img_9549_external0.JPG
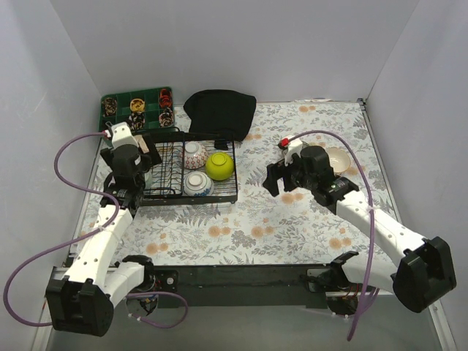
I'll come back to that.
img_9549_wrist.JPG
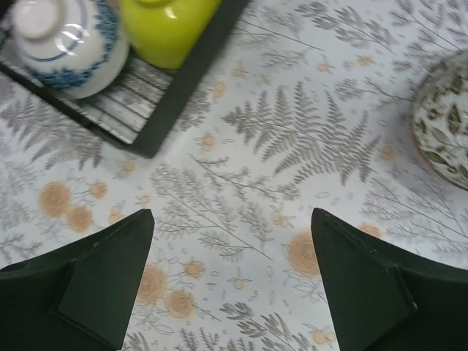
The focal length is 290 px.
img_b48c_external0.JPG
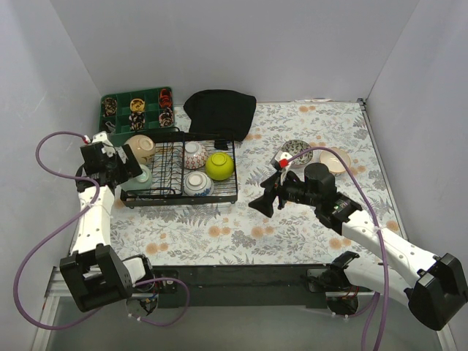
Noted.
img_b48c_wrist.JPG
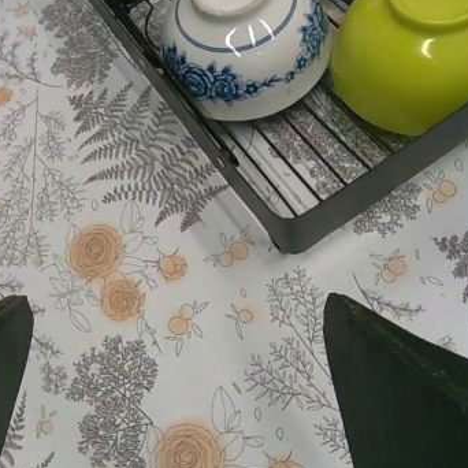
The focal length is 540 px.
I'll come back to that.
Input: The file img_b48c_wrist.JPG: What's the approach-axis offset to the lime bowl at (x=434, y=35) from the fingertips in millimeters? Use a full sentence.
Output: Measured along the approach axis, the fingertips are short of the lime bowl at (x=434, y=35) by 178 mm.
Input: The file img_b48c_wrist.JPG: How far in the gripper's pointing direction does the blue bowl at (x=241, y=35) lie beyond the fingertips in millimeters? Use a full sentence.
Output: The gripper's remaining advance to be level with the blue bowl at (x=241, y=35) is 210 mm.
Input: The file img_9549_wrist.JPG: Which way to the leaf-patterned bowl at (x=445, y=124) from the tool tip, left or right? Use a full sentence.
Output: For alignment with the leaf-patterned bowl at (x=445, y=124), the direction of travel is right.
